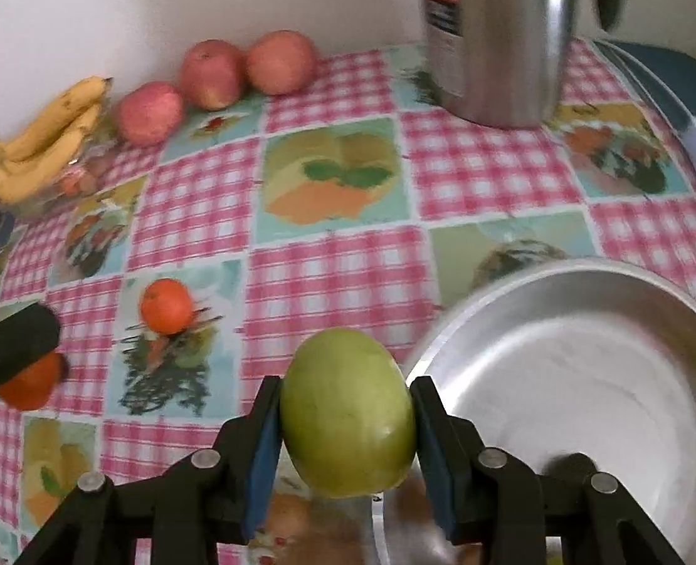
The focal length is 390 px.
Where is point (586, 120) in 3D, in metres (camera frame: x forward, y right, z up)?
(0.272, 0.212, 0.144)

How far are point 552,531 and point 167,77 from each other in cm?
51.2

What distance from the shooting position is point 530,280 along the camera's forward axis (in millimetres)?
188

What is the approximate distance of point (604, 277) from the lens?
0.597 ft

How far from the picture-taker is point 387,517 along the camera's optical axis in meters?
0.156

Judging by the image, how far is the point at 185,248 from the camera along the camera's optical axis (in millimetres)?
289

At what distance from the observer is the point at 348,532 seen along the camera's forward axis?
0.178 metres

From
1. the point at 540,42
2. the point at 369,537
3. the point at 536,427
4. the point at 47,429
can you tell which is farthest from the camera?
the point at 47,429

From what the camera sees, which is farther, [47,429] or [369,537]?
[47,429]

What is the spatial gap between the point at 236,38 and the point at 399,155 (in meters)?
0.248

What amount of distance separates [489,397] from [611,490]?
0.449 feet

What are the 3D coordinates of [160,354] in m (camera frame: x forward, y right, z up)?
(0.253, -0.136, -0.052)

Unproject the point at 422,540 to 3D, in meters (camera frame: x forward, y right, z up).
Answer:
(0.162, 0.038, -0.132)

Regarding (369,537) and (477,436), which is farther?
(369,537)

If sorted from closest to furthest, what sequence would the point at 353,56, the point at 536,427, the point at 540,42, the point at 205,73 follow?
1. the point at 536,427
2. the point at 540,42
3. the point at 205,73
4. the point at 353,56

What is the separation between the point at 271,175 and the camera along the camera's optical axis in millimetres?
302

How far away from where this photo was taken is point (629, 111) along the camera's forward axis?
26.7cm

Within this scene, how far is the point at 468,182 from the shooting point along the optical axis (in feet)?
0.858

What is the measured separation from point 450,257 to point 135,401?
0.243m

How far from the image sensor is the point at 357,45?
374 mm

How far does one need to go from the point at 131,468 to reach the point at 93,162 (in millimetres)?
324

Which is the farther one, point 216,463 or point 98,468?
point 98,468

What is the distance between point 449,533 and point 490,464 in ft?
0.060
